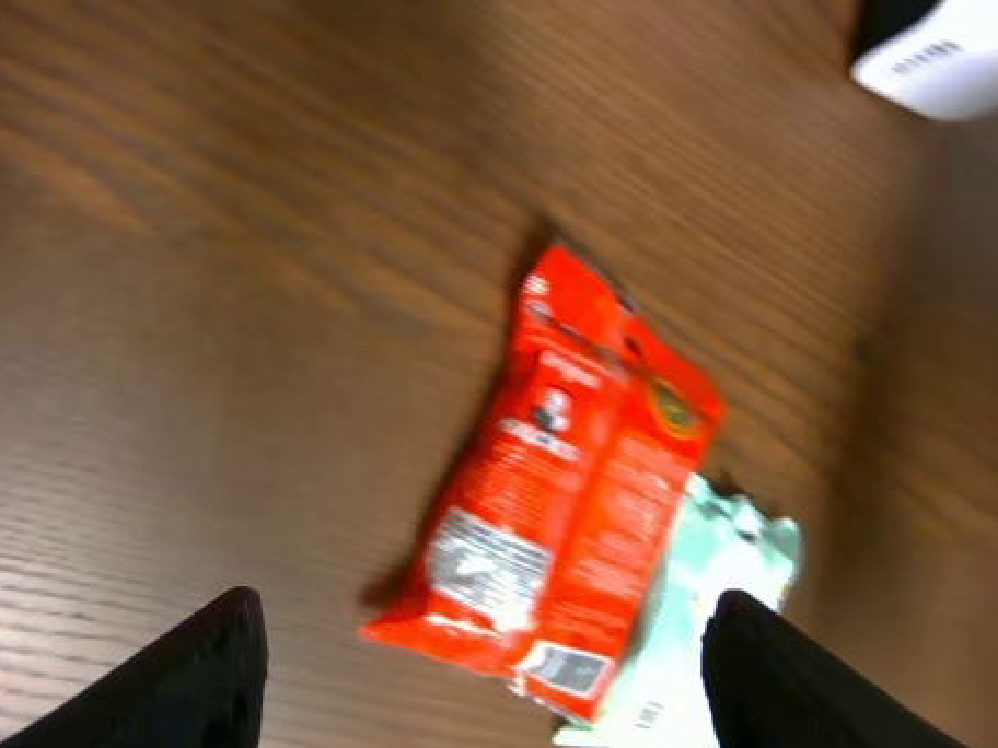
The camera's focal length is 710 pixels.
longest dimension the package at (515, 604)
about 16 centimetres
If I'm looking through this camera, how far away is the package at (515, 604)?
about 26 centimetres
